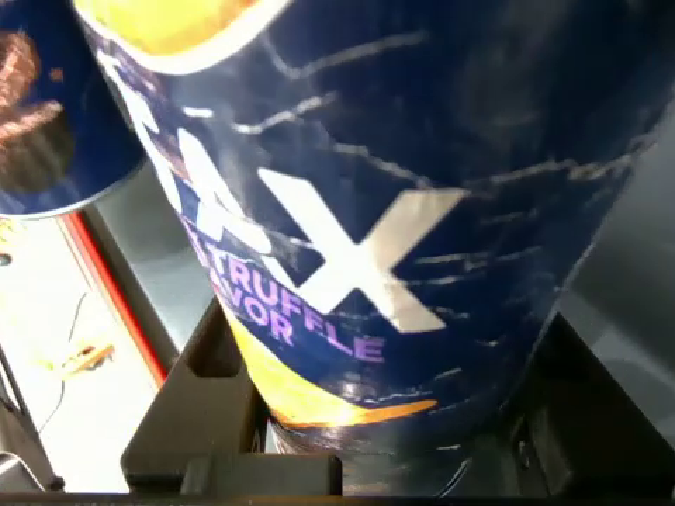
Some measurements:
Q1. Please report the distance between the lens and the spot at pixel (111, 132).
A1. It's about 16.1 centimeters away.

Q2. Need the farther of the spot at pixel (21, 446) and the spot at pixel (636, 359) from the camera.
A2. The farther one is the spot at pixel (21, 446).

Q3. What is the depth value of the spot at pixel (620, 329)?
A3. 17.2 centimeters, roughly.

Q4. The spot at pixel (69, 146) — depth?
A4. Approximately 15.3 centimeters.

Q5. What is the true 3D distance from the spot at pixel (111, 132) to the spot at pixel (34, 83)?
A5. Looks like 2.8 centimeters.

